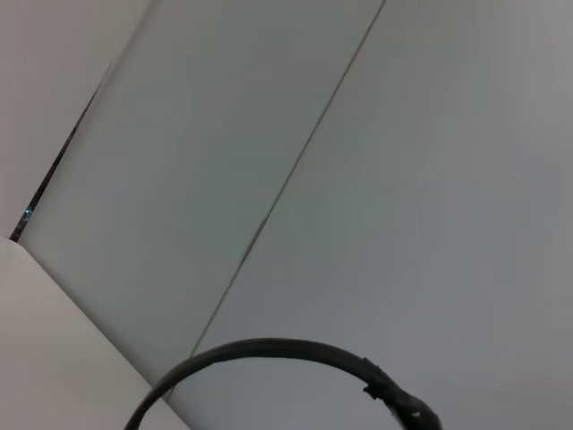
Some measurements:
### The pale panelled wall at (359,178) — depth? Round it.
Approximately 49 cm.

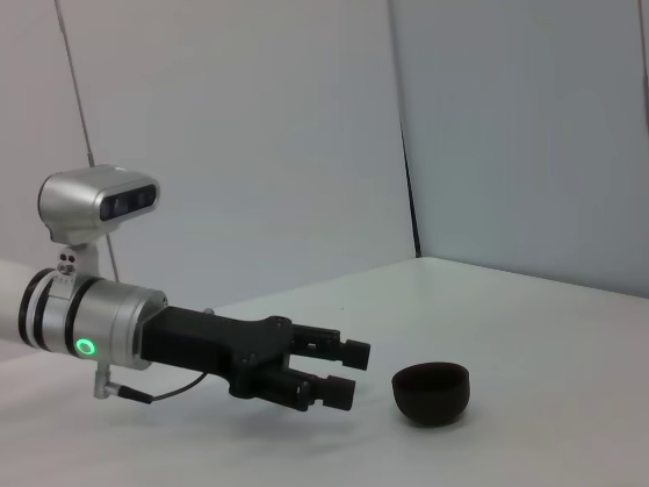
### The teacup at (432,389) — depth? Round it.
Approximately 48 cm.

